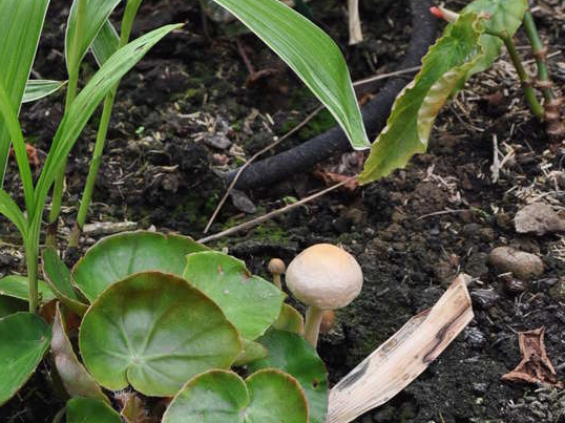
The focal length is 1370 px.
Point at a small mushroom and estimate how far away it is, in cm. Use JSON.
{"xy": [322, 282], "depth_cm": 62.3}
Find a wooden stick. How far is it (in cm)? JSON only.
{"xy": [399, 358], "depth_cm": 68.9}
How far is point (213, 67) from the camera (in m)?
0.96
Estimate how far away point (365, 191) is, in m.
0.83
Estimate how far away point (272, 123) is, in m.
0.90
